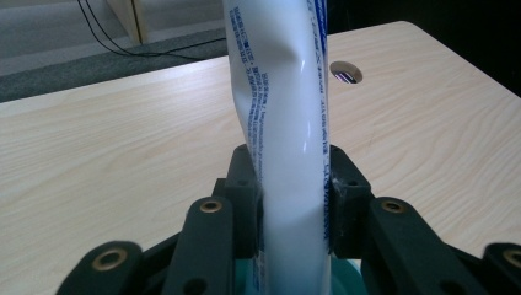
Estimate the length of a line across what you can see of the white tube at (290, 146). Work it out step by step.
True size ≈ 2.5 cm
Edges: (249, 148), (329, 145)
Size in the image = √((329 − 249)² + (148 − 145)²) = 80 px
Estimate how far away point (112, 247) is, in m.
0.06
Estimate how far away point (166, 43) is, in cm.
138.9
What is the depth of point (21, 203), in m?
0.21
